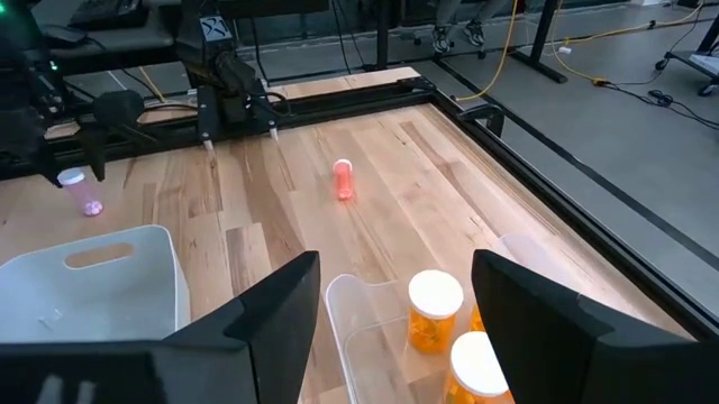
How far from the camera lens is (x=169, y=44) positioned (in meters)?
0.832

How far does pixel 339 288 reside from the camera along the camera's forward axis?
38.7 cm

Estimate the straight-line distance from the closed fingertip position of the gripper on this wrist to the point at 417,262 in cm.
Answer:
31.3

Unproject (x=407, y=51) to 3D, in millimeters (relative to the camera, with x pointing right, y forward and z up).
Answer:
(372, 3472, 1431)

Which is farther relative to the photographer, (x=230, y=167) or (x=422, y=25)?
(x=422, y=25)

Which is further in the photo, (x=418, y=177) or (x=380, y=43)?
(x=380, y=43)

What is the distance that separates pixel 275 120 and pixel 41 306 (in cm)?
40.0

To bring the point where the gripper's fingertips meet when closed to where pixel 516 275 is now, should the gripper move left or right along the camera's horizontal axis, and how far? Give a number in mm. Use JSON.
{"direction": "right", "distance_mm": 24}

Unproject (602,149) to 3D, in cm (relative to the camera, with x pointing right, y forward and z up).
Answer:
(144.2, 222.3, 31.3)

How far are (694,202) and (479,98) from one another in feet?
4.793

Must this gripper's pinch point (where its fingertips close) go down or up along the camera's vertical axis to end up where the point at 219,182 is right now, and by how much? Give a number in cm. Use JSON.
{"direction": "up", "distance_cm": 4.5}

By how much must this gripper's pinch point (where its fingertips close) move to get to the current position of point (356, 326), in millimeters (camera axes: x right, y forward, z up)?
(-22, 244, -104)

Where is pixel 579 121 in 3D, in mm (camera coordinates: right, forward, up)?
(1452, 2492, 544)

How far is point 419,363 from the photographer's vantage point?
32.7cm

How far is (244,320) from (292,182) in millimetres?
473

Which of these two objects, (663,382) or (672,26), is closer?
(663,382)

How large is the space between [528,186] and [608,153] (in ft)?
6.875

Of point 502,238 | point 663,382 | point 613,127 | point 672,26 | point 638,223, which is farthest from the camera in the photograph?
point 672,26

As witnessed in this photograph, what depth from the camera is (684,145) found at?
7.465ft

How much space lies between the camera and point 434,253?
1.395 feet

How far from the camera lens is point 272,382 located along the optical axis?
6.7cm

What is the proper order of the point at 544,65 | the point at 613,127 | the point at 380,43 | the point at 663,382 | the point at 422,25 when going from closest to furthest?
the point at 663,382
the point at 613,127
the point at 380,43
the point at 544,65
the point at 422,25

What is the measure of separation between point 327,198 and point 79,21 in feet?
2.630

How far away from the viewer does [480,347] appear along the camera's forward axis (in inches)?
10.42

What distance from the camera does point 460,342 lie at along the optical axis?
269 mm

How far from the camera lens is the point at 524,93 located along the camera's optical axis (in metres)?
2.812

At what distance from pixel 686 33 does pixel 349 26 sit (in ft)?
11.220
